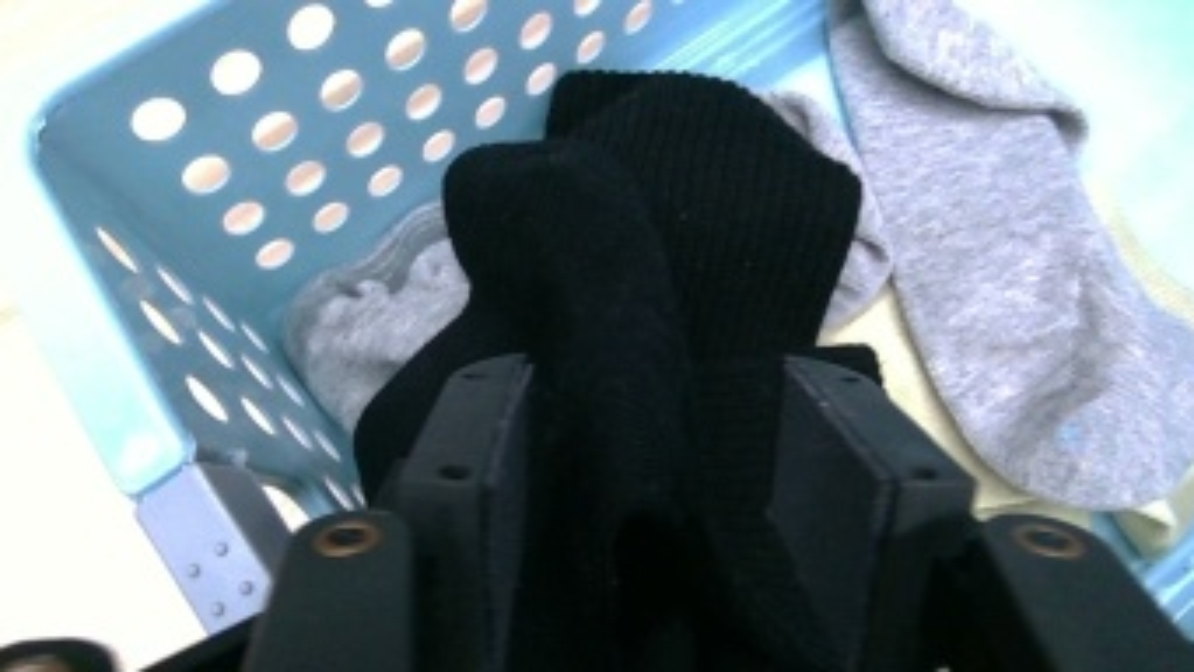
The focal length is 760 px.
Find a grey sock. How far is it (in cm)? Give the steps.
Position in the image: (1062, 362)
Edge pixels: (902, 297), (1085, 203)
Size in the image = √((1085 − 902)² + (297 − 203)²) = 206 px
True size ≈ 4.5 cm
Distance from the camera = focal length × true size / size in the image = 760 × 4.5 / 206 = 16.6 cm
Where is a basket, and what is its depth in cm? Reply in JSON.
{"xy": [232, 155], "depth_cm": 14.3}
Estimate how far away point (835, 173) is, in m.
0.17
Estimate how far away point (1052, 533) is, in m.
0.07
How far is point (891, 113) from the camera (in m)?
0.20
